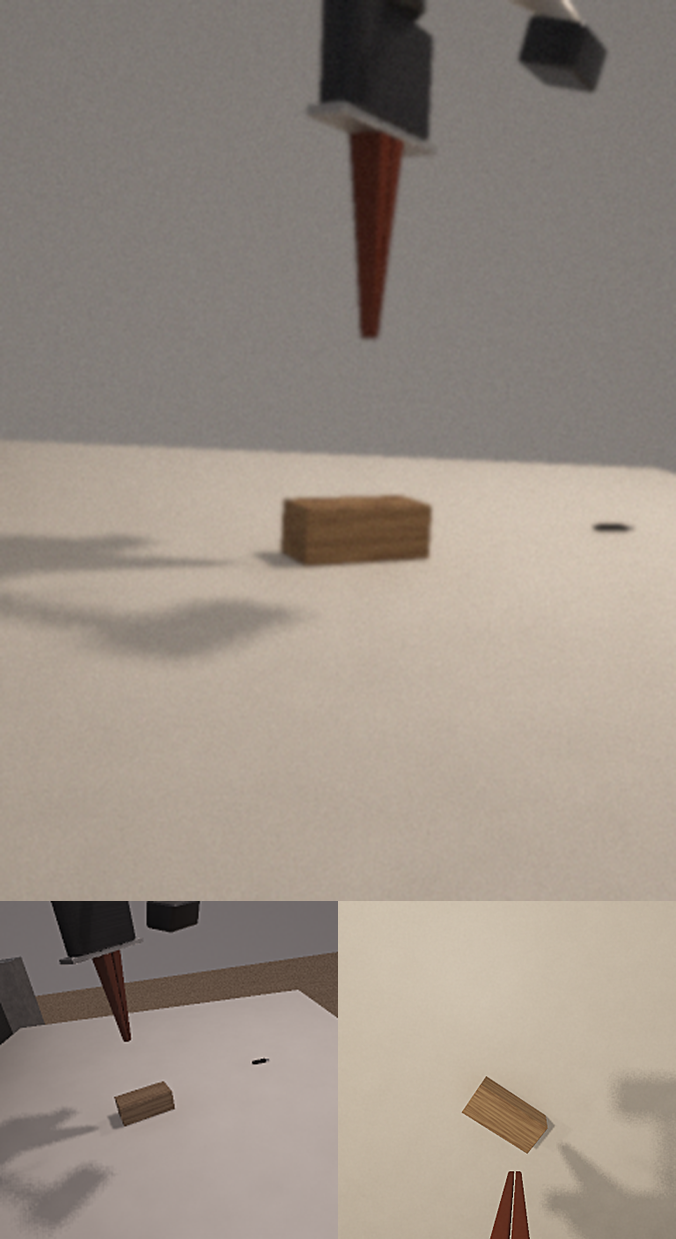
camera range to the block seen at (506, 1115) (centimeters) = 26.1
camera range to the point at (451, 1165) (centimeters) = 32.4
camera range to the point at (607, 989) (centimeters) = 25.3
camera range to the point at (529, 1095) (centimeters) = 29.1
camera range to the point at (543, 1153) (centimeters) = 30.8
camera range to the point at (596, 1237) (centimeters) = 33.2
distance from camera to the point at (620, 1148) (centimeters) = 29.7
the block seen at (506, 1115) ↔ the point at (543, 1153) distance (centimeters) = 8.9
